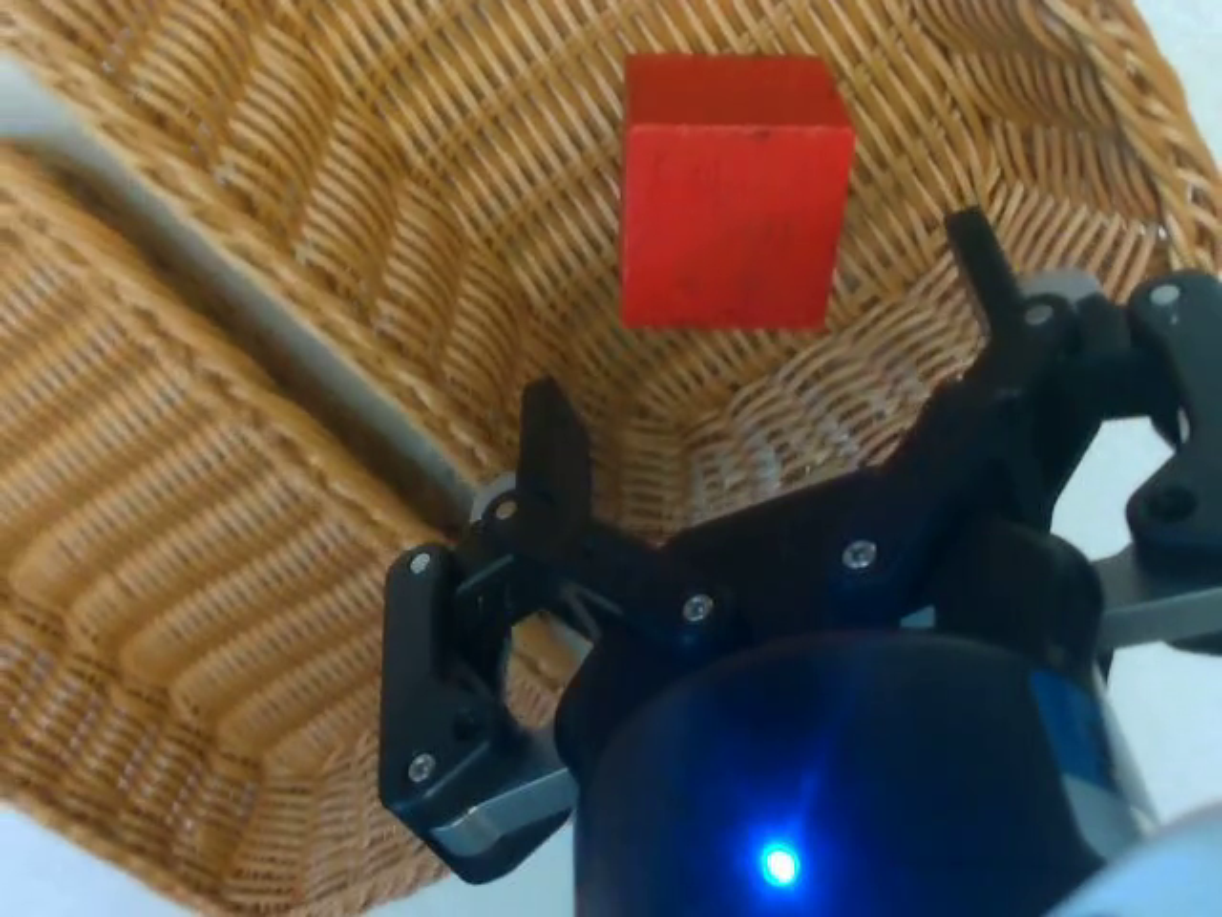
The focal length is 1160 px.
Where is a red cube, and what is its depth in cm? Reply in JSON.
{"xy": [736, 142], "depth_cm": 25.5}
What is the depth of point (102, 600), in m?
0.421
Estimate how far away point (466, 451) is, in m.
0.314
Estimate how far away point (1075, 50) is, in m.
0.260
